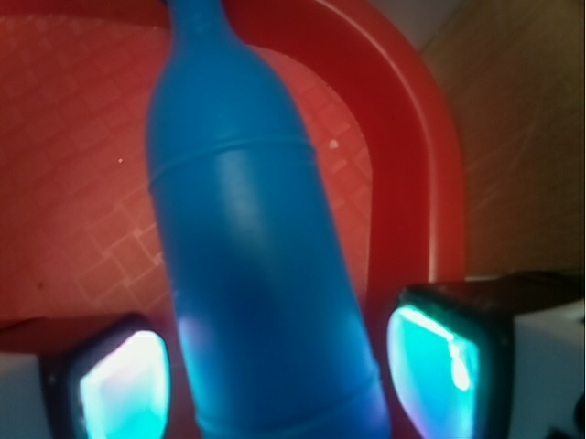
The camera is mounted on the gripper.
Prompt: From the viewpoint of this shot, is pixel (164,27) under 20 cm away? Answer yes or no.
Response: Yes.

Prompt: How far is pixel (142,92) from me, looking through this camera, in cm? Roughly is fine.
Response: 10 cm from the camera.

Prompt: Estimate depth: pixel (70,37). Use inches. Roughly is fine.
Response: It's 4 in away.

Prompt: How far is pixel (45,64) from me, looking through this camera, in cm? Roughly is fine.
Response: Roughly 9 cm.

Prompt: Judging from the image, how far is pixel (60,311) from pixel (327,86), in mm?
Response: They're about 117 mm apart.

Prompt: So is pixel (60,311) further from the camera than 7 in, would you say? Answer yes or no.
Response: No.

